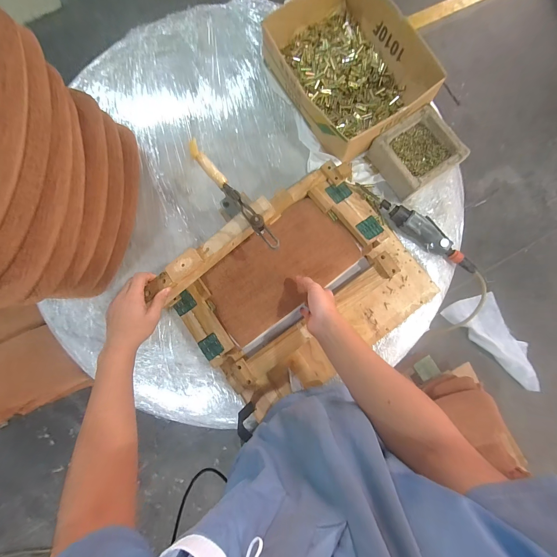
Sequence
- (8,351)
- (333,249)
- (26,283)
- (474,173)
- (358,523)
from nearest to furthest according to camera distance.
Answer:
(358,523) → (26,283) → (333,249) → (8,351) → (474,173)

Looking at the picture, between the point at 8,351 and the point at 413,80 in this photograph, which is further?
the point at 8,351

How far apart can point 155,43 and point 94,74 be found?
19.5cm

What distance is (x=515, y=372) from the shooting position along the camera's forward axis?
54.15 inches

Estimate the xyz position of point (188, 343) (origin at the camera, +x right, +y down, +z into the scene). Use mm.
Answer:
(-222, 159, 672)

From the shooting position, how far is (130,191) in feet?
2.226

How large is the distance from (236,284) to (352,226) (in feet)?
0.989

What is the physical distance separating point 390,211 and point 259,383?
0.529 meters

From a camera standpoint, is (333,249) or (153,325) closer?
(153,325)

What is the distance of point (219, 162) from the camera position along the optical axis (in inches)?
28.91

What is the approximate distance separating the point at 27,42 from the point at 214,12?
60.6 centimetres

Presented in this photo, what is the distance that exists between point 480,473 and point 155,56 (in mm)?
1125

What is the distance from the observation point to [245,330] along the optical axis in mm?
612

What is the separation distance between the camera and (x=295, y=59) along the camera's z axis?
721 mm

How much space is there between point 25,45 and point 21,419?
5.868ft

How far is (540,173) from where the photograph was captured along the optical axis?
5.072 feet

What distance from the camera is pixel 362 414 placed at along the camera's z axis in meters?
0.381

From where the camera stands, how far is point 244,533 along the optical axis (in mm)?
211

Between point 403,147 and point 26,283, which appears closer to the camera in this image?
point 26,283

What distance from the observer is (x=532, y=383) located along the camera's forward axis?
4.540ft

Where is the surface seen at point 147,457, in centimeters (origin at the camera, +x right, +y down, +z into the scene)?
(-63.1, 85.8, 131.1)

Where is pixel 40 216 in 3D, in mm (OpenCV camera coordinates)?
(-396, -104, 454)

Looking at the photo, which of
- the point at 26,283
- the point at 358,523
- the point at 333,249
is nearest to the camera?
the point at 358,523
